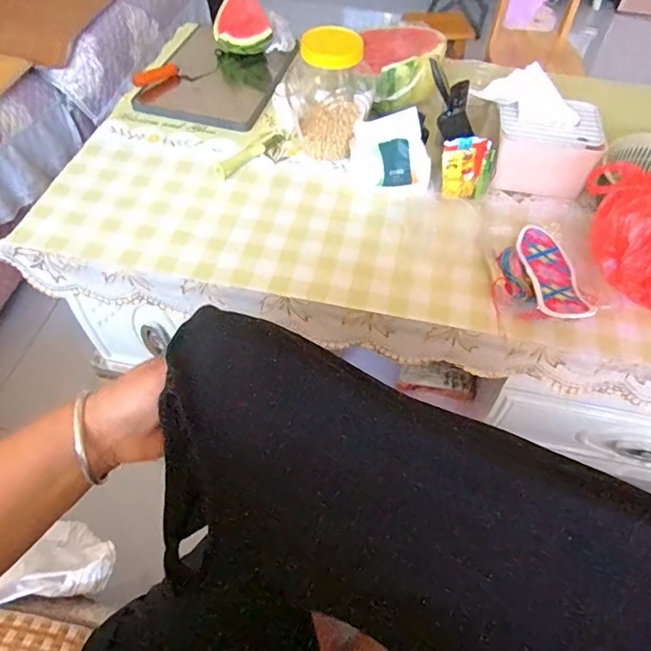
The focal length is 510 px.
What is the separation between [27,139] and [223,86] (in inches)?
20.09

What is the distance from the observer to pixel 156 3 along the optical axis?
5.175 feet

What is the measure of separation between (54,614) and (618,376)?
0.776 meters

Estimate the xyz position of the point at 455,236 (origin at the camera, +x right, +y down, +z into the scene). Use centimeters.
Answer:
(20.4, -14.0, 79.1)

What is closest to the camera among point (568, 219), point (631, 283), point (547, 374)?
point (631, 283)

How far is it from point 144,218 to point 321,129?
1.141ft

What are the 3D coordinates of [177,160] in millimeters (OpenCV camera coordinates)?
(-267, -300, 915)

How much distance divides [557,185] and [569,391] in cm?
51.6

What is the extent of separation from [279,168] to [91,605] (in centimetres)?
71.3

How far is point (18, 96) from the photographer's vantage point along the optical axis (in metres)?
1.187

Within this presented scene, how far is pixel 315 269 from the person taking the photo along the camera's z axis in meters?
0.764

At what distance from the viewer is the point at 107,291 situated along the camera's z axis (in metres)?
0.808

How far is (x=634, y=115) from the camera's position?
3.269 feet

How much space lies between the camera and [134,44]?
4.762 feet

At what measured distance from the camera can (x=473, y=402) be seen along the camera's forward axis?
3.365 feet

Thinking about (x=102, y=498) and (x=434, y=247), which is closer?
(x=434, y=247)

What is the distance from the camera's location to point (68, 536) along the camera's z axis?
75.2 cm

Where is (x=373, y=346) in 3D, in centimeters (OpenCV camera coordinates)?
(7.3, 3.2, 77.4)

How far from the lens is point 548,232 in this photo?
2.657 feet

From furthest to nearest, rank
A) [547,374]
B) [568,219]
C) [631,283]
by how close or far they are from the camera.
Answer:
[568,219] → [547,374] → [631,283]

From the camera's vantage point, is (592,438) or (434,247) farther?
(592,438)

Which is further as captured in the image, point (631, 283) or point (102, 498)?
point (102, 498)

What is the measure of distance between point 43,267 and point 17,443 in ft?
1.797
